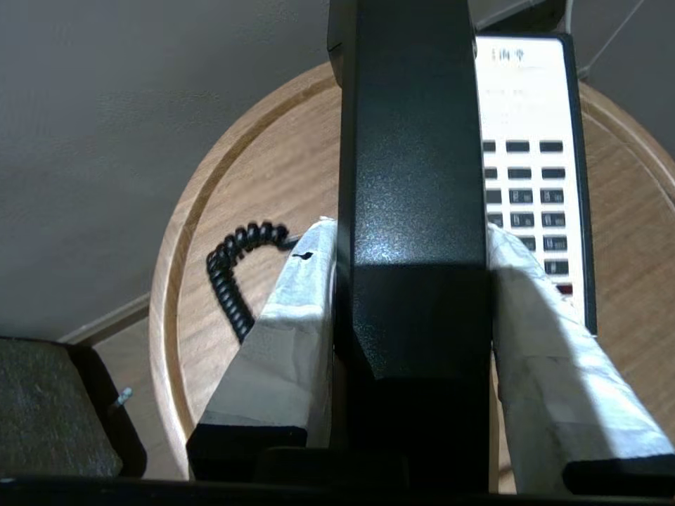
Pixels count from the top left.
The spot at pixel <33, 341> lies at roughly 723 mm from the camera.
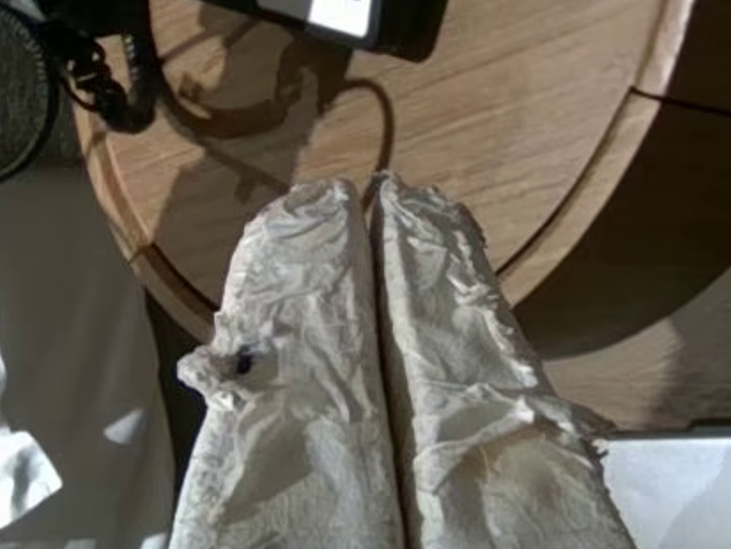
The spot at pixel <429, 314> lies at roughly 102 mm from the camera.
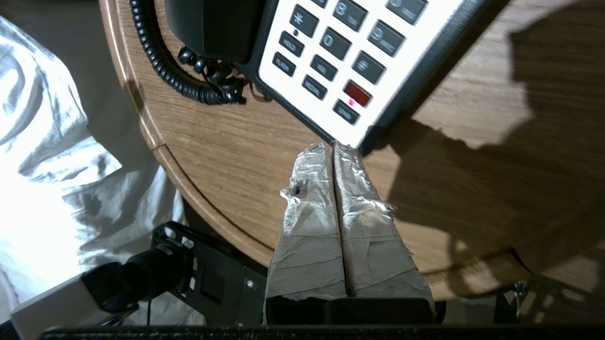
The spot at pixel <382, 269> lies at roughly 75 mm from the camera.
